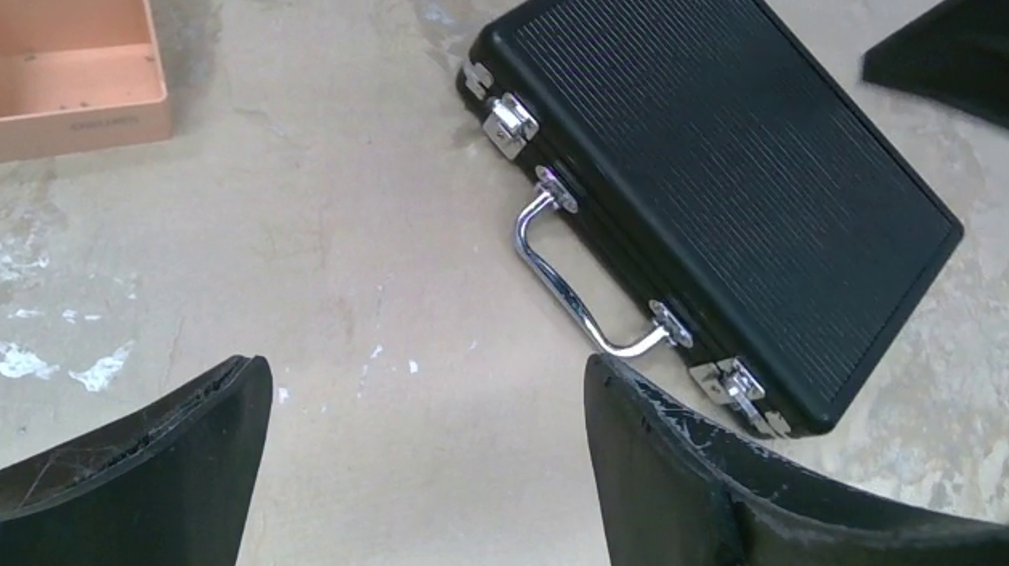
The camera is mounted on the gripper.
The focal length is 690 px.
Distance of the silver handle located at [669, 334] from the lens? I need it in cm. 41
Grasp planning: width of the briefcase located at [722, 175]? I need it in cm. 29
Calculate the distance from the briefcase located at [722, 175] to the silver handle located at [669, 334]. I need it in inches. 4
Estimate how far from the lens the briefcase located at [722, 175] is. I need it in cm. 41
